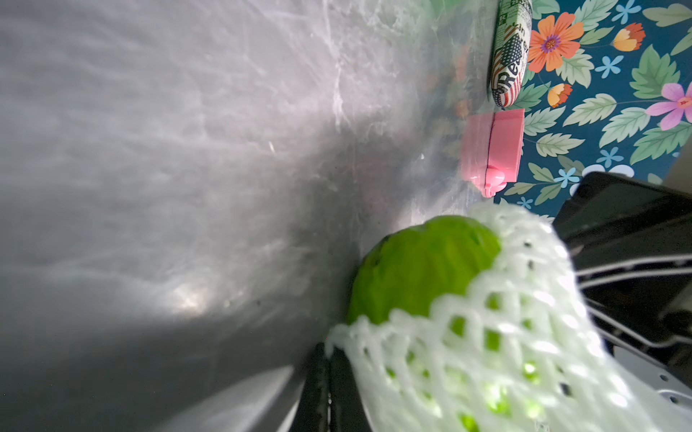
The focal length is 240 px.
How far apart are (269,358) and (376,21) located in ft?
0.436

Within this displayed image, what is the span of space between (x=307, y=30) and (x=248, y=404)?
110mm

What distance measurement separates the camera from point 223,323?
6.4cm

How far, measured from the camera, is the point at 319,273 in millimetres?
93

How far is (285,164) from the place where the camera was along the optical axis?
0.075 m

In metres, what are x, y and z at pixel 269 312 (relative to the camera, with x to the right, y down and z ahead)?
(-0.020, 0.028, 0.076)

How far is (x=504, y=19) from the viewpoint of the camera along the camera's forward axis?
33.1 centimetres

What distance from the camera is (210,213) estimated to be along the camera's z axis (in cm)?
5.9

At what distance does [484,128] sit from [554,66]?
0.904ft

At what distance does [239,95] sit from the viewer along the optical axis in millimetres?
61

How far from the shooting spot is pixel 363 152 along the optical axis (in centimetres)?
10.8

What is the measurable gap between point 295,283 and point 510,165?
1.498 ft

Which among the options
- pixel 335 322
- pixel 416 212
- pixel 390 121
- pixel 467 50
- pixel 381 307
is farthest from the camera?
pixel 467 50

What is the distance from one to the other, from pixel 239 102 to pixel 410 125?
0.371ft

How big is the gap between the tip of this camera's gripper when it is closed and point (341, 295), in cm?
2.2

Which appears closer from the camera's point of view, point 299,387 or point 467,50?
point 299,387

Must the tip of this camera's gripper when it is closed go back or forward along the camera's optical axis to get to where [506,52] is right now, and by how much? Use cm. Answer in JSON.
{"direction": "forward", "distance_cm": 22.8}

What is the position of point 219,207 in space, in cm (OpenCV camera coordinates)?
(-2.9, -0.2, 6.0)

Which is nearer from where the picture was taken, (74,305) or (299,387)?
(74,305)

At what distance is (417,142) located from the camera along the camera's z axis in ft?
0.520

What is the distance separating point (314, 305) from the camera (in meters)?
0.092

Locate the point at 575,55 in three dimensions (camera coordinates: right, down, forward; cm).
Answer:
(45.3, -28.6, 45.4)

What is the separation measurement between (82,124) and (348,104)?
7.8 centimetres

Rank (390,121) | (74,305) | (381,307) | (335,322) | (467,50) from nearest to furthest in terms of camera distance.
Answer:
(74,305) < (381,307) < (335,322) < (390,121) < (467,50)

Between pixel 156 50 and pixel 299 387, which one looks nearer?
pixel 156 50

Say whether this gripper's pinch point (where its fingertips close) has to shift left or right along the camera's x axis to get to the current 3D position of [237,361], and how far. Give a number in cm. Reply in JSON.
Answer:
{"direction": "left", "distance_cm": 2.8}

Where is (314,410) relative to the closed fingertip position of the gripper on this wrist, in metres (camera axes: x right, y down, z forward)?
(-0.005, -0.003, -0.032)
